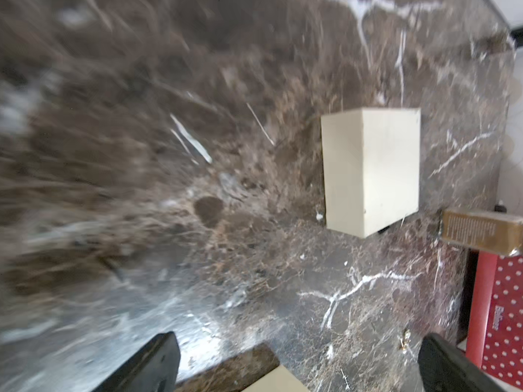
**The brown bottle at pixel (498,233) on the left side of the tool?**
no

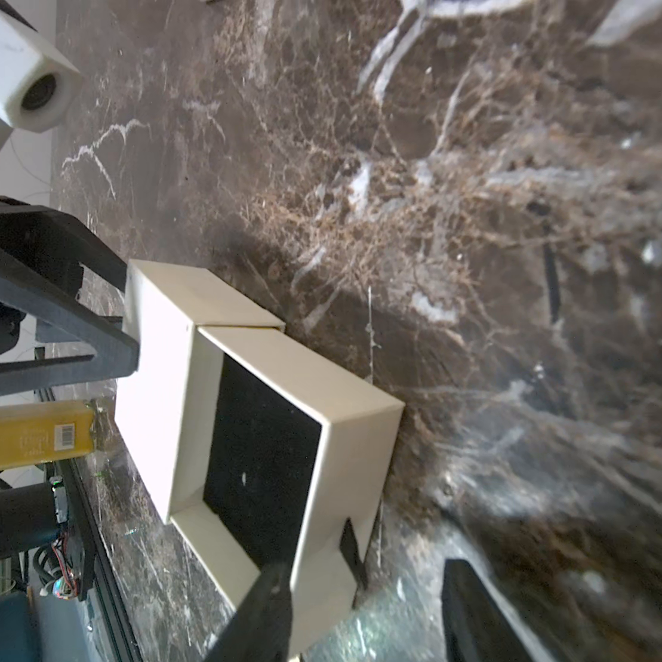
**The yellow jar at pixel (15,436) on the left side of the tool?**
yes

